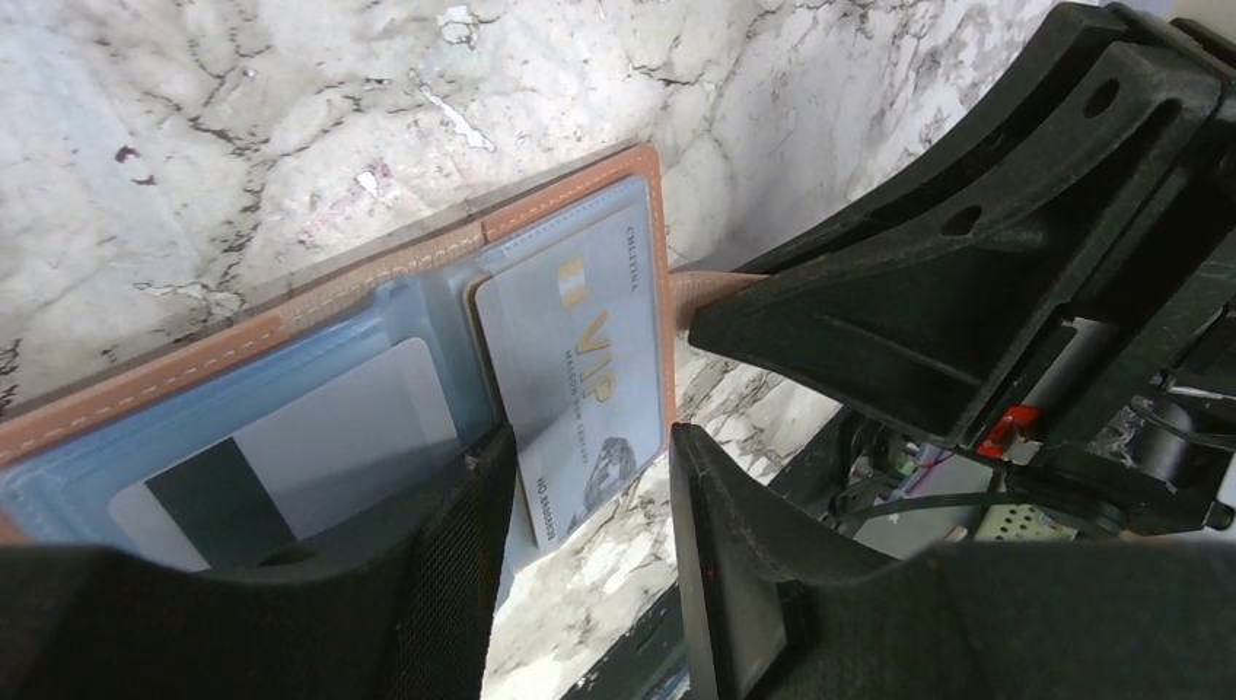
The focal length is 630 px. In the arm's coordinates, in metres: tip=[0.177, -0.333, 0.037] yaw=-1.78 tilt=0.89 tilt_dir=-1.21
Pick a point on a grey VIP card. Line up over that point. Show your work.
Grey VIP card: pixel (569, 305)
Spot straight below the gripper: (547, 411)
Error right in the picture: about 0.009 m
Error up in the picture: about 0.026 m
Picture right, in the arm's axes = (cos(yaw), sin(yaw)) = (cos(-1.78), sin(-1.78)) = (-0.208, -0.978)
Picture up, in the arm's axes = (-sin(yaw), cos(yaw)) = (0.978, -0.208)
Move = error right * picture right + error up * picture up = 0.009 * (-0.208, -0.978) + 0.026 * (0.978, -0.208) = (0.024, -0.014) m
Target = tip + move = (0.177, -0.333) + (0.024, -0.014) = (0.201, -0.347) m
Distance to move = sqrt(0.024^2 + (-0.014)^2) = 0.028 m
Lined up already (within 0.02 m)? 0.028 >= 0.02, so no
